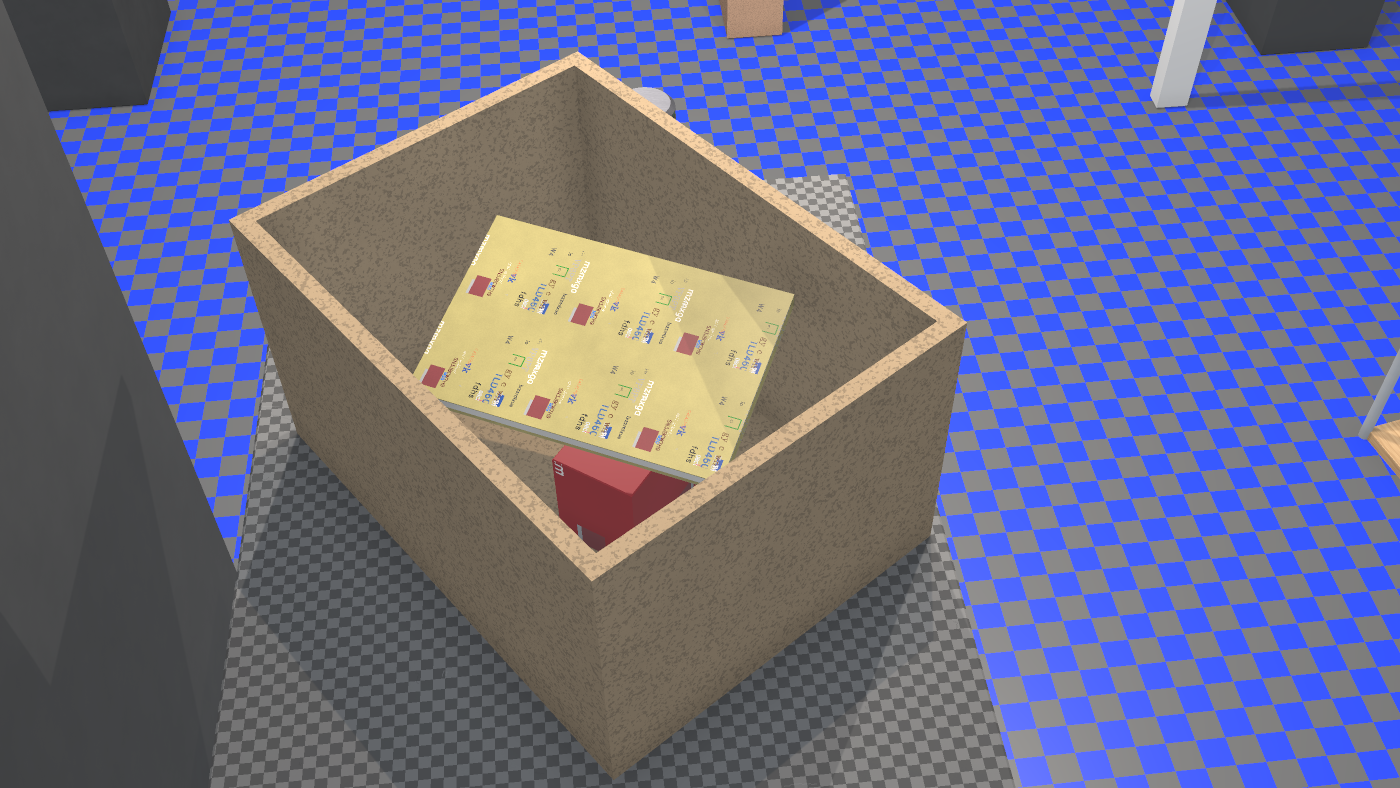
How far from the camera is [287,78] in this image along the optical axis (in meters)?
2.981

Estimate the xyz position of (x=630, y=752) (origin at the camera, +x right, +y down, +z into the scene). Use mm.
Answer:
(-45, 231, 939)

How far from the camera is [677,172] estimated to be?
1.073m

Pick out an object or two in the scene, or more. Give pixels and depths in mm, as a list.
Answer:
- book (606, 349): 983 mm

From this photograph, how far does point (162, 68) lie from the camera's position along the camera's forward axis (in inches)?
118.50

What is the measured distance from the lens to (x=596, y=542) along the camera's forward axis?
3.478 ft

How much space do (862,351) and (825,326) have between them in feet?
0.119

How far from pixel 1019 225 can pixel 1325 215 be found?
56.0 centimetres

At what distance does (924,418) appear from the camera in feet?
3.133

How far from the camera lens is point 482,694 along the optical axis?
0.990 meters

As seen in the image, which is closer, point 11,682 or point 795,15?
point 11,682

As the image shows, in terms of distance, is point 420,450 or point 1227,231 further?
point 1227,231

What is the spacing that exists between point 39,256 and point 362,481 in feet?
1.203

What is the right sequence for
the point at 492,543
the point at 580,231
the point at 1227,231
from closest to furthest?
the point at 492,543, the point at 580,231, the point at 1227,231

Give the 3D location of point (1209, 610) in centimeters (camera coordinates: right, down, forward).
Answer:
(72.5, 30.8, 207.4)

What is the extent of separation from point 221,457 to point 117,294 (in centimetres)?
94.8

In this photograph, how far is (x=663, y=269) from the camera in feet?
3.329

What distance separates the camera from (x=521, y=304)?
1.005 meters
